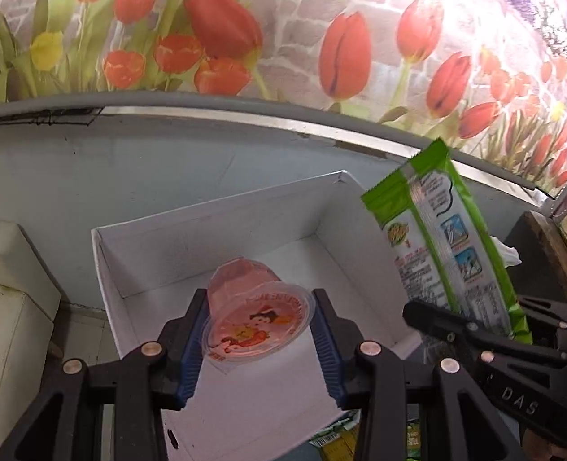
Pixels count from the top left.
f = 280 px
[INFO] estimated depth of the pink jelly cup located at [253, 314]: 92 mm.
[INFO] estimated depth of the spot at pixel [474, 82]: 261 mm.
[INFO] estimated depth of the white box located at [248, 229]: 302 mm.
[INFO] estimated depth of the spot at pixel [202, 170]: 381 mm.
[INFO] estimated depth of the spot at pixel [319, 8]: 203 mm.
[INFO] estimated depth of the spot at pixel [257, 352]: 100 mm.
